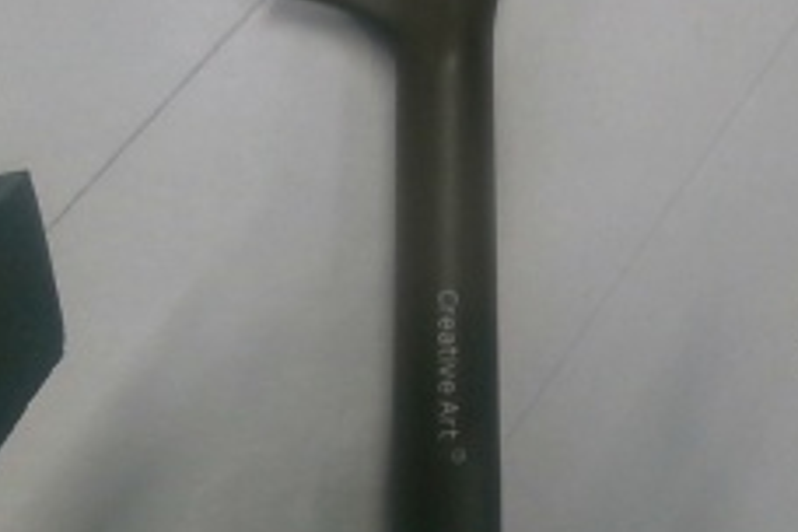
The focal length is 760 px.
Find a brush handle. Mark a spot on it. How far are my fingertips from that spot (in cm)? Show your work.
Where the fingertips would meet: pixel (418, 237), depth ~ 10.8 cm
Brush handle: pixel (442, 519), depth ~ 12.6 cm
Forward = object depth - fingertip depth = 12.6 - 10.8 = 1.8 cm
Right of the fingertips ~ 0.5 cm
Down from the fingertips ~ 4.6 cm
Straight-line distance = sqrt(forward**2 + right**2 + down**2) = sqrt(1.8**2 + 0.5**2 + 4.6**2) = 5.0 cm
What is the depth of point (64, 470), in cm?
13.5
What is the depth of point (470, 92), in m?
0.14
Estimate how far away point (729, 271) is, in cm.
16.0
